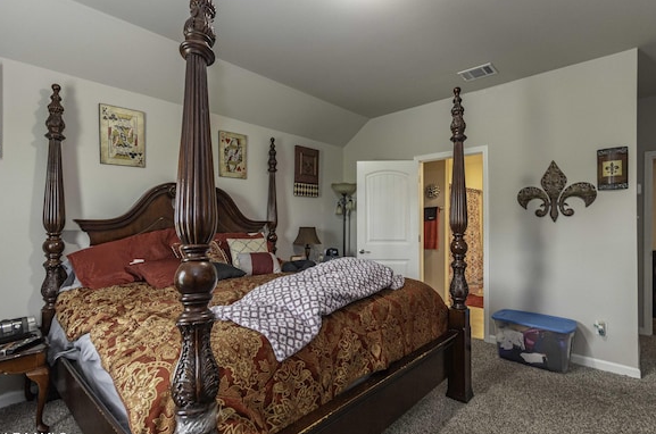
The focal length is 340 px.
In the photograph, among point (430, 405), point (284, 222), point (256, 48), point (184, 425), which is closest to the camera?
point (184, 425)

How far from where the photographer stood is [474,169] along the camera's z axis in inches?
257

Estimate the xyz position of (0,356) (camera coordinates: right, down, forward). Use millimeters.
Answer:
(-1826, 777, 1901)

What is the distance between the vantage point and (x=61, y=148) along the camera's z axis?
2.68m

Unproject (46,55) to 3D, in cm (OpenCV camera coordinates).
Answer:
(-206, -118, 250)

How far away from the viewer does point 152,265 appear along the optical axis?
8.47 ft

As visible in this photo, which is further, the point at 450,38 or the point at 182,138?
the point at 450,38

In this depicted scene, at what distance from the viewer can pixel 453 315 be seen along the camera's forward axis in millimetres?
2425

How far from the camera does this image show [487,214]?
12.0ft

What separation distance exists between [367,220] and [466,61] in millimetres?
2030

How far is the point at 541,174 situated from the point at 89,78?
13.6 ft

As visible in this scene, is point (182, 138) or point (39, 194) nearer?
point (182, 138)

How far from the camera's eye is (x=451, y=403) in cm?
235

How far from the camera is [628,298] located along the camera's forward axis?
2.85 m

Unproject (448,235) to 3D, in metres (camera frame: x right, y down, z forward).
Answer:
(1.89, 0.29, 5.29)

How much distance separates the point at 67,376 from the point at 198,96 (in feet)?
5.98

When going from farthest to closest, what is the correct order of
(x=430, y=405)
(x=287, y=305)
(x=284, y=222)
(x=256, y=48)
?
(x=284, y=222), (x=256, y=48), (x=430, y=405), (x=287, y=305)

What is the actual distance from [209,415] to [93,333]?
96 centimetres

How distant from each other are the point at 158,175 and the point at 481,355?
3.55 meters

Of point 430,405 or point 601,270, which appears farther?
point 601,270

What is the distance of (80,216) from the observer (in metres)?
2.77

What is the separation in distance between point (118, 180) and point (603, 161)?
4257mm

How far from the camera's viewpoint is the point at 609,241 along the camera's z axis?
9.66 ft
